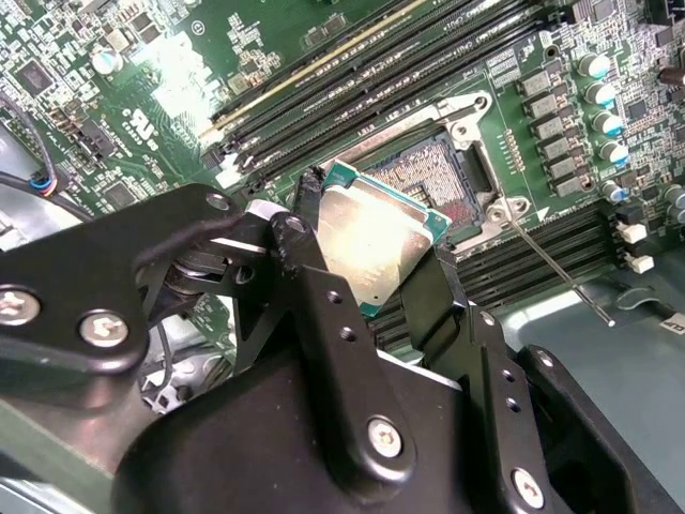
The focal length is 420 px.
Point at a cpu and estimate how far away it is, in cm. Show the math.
Pixel: (375, 230)
Edge pixels: (322, 193), (411, 270)
Size in the image = sqrt((411 - 322)**2 + (270 - 193)**2) = 118 px
True size ~ 4.0 cm
Distance = focal length * true size / size in the image = 420 * 4.0 / 118 = 14.2 cm
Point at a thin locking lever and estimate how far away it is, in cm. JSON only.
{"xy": [558, 268], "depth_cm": 21.6}
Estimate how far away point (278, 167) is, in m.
0.193
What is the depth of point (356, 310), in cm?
8.8
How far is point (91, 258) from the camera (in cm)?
7.2
